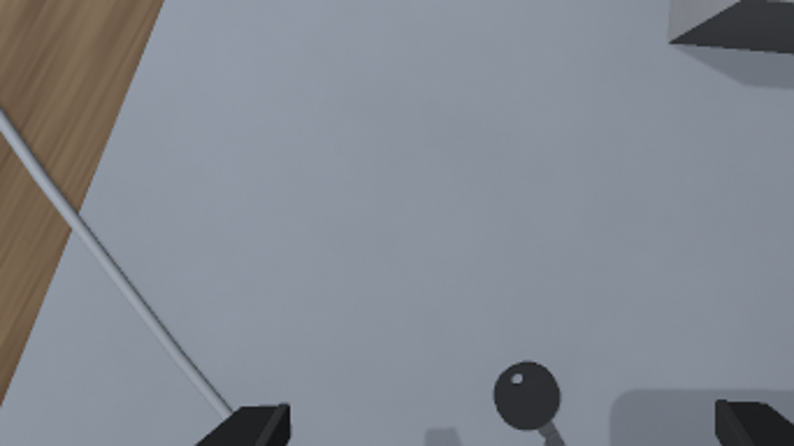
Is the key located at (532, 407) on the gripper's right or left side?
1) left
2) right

2

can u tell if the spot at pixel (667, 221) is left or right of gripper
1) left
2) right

2

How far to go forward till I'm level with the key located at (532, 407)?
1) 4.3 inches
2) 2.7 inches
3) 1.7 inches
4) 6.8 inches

1

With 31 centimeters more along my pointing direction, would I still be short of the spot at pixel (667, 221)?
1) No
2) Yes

1

